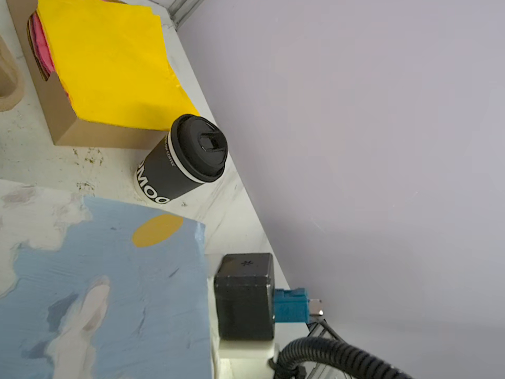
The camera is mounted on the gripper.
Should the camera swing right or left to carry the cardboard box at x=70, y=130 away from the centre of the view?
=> right
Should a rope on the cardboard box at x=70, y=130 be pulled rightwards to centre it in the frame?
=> yes
